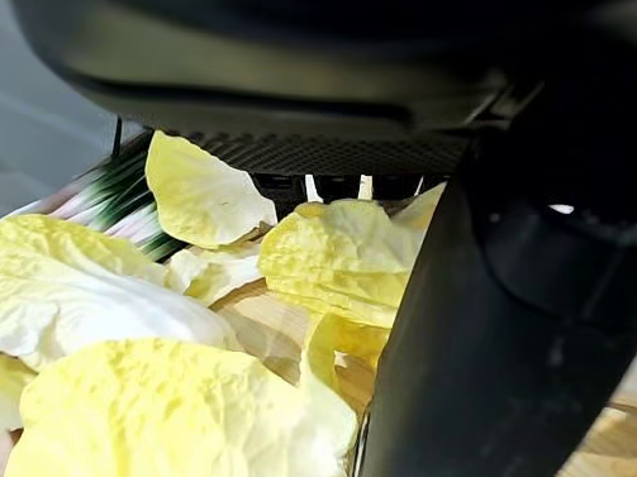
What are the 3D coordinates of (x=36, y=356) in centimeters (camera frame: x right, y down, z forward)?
(-13.0, 5.5, 18.9)

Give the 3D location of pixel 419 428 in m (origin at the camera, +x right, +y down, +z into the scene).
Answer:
(0.019, 0.035, 0.068)

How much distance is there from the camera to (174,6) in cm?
4.6

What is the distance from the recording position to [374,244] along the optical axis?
125mm

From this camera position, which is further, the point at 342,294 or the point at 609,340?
the point at 342,294

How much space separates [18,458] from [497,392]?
0.526ft

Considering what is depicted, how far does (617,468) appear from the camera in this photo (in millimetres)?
101

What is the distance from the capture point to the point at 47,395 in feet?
0.480

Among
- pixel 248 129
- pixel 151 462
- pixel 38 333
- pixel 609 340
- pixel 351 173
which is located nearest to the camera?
pixel 609 340

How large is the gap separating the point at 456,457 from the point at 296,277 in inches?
3.36

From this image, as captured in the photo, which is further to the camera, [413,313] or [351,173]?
[351,173]

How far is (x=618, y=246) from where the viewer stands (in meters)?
0.044

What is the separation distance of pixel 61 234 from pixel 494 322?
23.4 cm

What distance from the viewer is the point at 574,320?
48 mm

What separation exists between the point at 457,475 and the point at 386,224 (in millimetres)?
78

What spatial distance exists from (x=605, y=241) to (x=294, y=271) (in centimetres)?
10.6

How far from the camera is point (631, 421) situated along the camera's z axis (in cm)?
10.8

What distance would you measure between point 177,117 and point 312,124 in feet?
0.070

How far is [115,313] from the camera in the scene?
0.604 feet

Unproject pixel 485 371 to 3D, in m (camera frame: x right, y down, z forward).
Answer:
(0.026, 0.021, 0.056)

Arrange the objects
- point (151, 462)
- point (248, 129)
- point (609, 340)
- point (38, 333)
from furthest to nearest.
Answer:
point (38, 333), point (151, 462), point (248, 129), point (609, 340)

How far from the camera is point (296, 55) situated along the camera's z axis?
4.9 centimetres

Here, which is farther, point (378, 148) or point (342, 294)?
point (342, 294)
